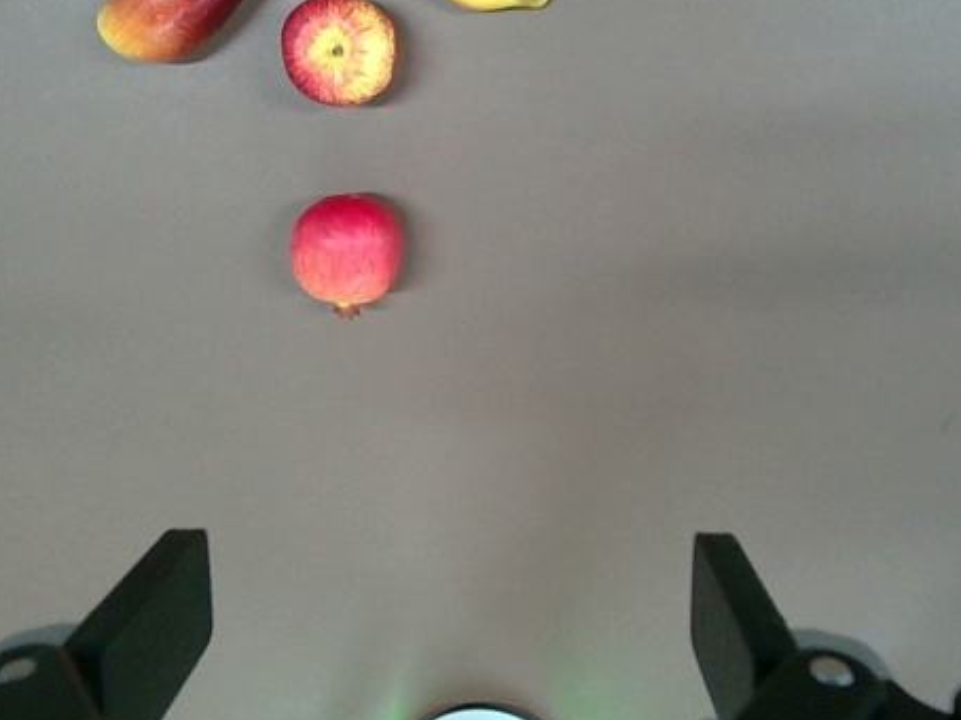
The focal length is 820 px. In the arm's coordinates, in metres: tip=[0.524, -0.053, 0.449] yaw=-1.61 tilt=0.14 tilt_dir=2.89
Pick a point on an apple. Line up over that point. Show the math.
Apple: pixel (339, 47)
Going straight down, the gripper lands at: (505, 212)
Gap right in the image ≈ -0.102 m
Gap up in the image ≈ 0.119 m
Image right, in the arm's axes = (cos(yaw), sin(yaw)) = (cos(-1.61), sin(-1.61)) = (-0.039, -0.999)
Image up, in the arm's axes = (-sin(yaw), cos(yaw)) = (0.999, -0.039)
Move = gap right × image right + gap up × image up = -0.102 × (-0.039, -0.999) + 0.119 × (0.999, -0.039) = (0.123, 0.097) m
Goal = tip + move = (0.524, -0.053) + (0.123, 0.097) = (0.647, 0.044) m
Distance to move = √(0.123² + 0.097²) = 0.157 m
Lined up before the move (within 0.02 m)? 0.157 ≥ 0.02, so no
